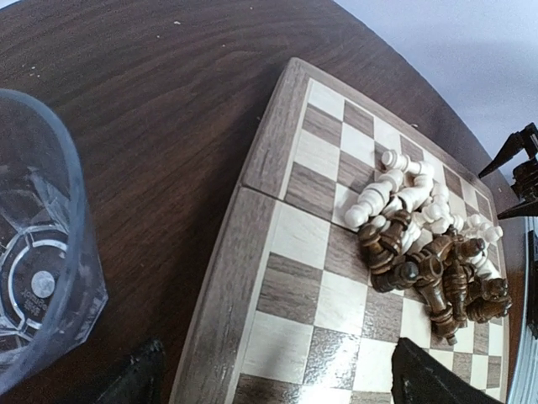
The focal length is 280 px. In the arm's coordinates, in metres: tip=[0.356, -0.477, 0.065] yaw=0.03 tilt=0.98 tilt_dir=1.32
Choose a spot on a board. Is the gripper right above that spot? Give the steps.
Board: pixel (311, 336)
Spot straight below the gripper: (257, 355)
Error right in the picture: about 0.027 m
Error up in the picture: about 0.010 m
Picture right, in the arm's axes = (cos(yaw), sin(yaw)) = (cos(0.03), sin(0.03)) = (1.000, 0.030)
Picture up, in the arm's axes = (-sin(yaw), cos(yaw)) = (-0.030, 1.000)
Move = error right * picture right + error up * picture up = 0.027 * (1.000, 0.030) + 0.010 * (-0.030, 1.000) = (0.027, 0.011) m
Target = tip + move = (0.356, -0.477) + (0.027, 0.011) = (0.383, -0.466) m
Distance to move = sqrt(0.027^2 + 0.011^2) = 0.029 m
Lined up (within 0.02 m)? 0.029 >= 0.02, so no
